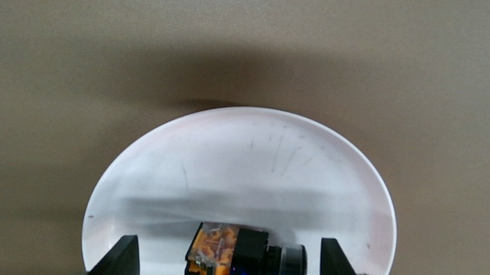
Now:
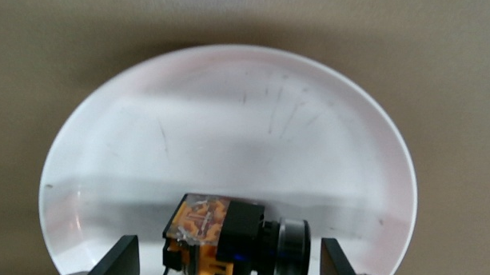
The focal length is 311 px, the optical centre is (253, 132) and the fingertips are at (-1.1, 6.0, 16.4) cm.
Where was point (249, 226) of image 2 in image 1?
[256, 250]
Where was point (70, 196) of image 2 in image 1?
[107, 223]
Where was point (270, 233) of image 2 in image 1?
[273, 256]
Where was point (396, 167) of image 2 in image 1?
[378, 200]
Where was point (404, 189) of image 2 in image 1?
[385, 219]
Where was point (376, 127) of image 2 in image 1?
[360, 168]
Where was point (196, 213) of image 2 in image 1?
[211, 239]
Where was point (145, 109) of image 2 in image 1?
[170, 152]
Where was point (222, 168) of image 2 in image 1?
[233, 200]
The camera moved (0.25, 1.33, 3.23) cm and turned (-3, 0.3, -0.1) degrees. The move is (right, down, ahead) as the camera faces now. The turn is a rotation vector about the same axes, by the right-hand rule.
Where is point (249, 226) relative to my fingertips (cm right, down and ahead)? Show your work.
In image 1: (256, 250)
Lens distortion: small
With the camera's turn undone = (256, 250) rotated by (3, -0.3, 0.1) degrees = (254, 232)
Shift in y = 232 - 226 = 6 px, too small to triangulate
Estimated depth ≈ 14.6 cm
Right of the camera = (x - centre x) · depth / focal length = (249 - 253) · 14.6 / 311 = -0.2 cm
Down from the camera = (y - centre y) · depth / focal length = (226 - 132) · 14.6 / 311 = 4.4 cm
Offset = (right, down, depth) - fingertips = (-0.2, 4.4, 14.6) - (-1.1, 6.0, 16.4) = (0.9, -1.6, -1.8) cm
Would the fingertips close on that exact spot? maybe
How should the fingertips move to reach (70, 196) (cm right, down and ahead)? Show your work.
In image 1: (107, 223)
Lens distortion: small
With the camera's turn undone = (107, 223) rotated by (3, -0.3, 0.1) degrees = (107, 206)
Shift in x = 107 - 70 = 37 px
Pixels from centre = 107 - 253 = -146 px
Depth = (focal length · move right - pixels from centre · move ahead) / shift = (311 · 0.25 - (-146) · 3.23) / 37 = (77.75 - (-471.58)) / 37 = 549.33 / 37 = 14.8 cm
Right of the camera = (x - centre x) · depth / focal length = (70 - 253) · 14.8 / 311 = -8.7 cm
Down from the camera = (y - centre y) · depth / focal length = (196 - 132) · 14.8 / 311 = 3.0 cm
Offset = (right, down, depth) - fingertips = (-8.7, 3.0, 14.8) - (-1.1, 6.0, 16.4) = (-7.6, -3.0, -1.6) cm
Would the fingertips close on that exact spot? no
